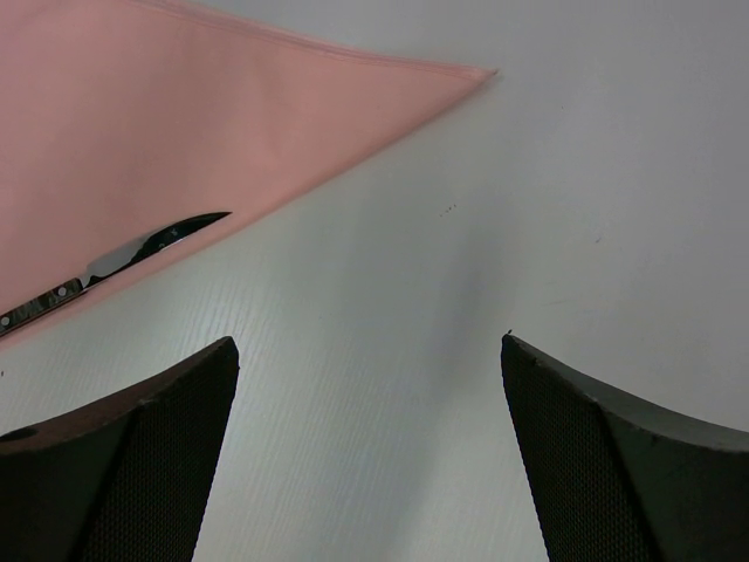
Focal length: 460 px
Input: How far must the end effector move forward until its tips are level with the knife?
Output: 0.147 metres
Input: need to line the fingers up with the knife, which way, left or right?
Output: left
